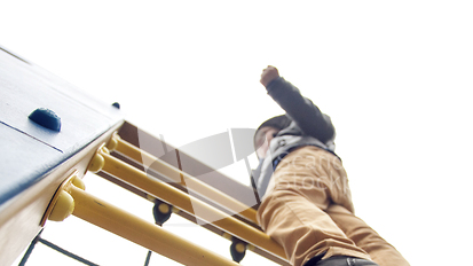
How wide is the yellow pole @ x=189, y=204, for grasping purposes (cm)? 2.8
